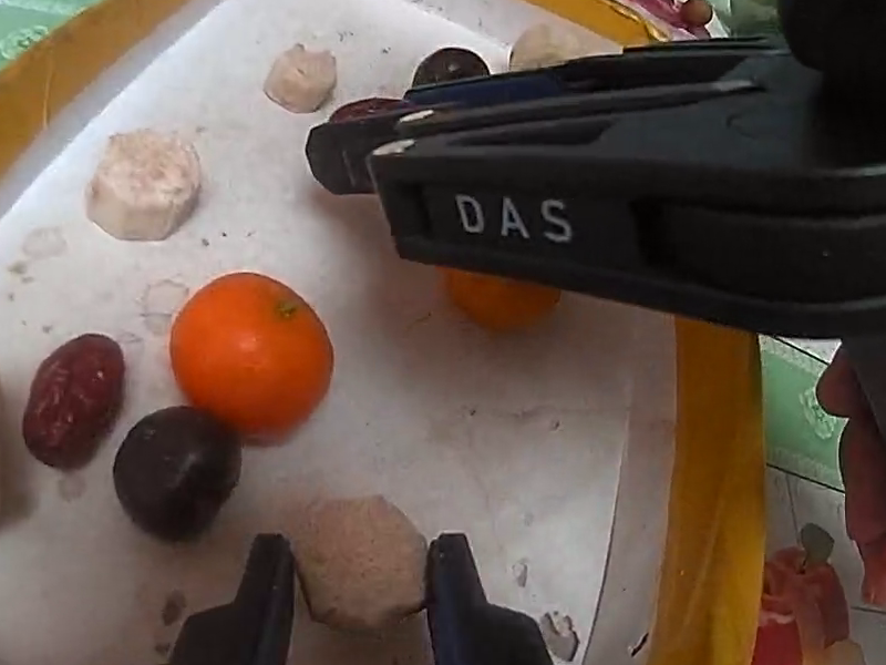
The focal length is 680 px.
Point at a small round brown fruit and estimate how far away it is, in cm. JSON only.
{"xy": [178, 463], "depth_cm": 12.5}
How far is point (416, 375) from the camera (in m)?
0.17
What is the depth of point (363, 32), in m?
0.24
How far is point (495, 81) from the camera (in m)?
0.16
